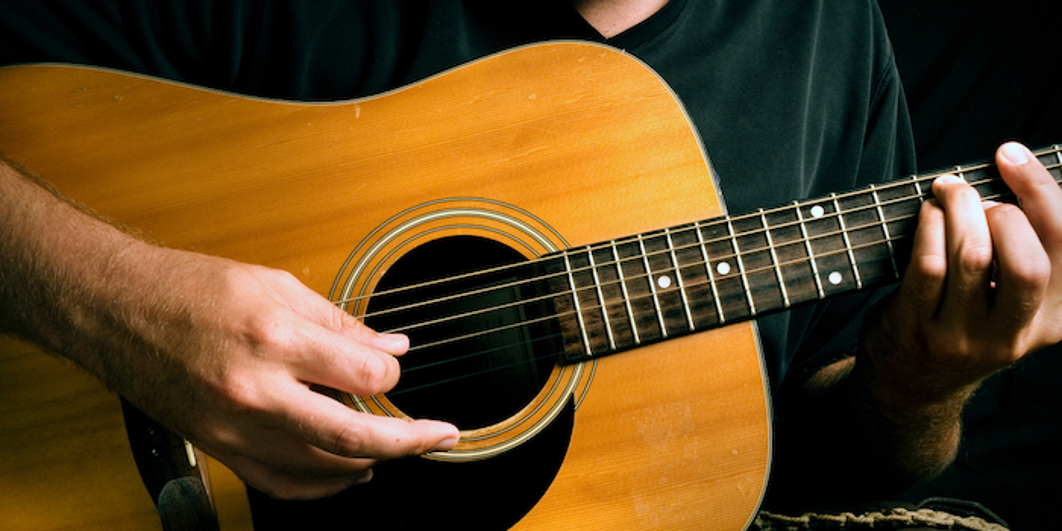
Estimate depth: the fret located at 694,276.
37.5 centimeters
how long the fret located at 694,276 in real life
5.3 centimeters
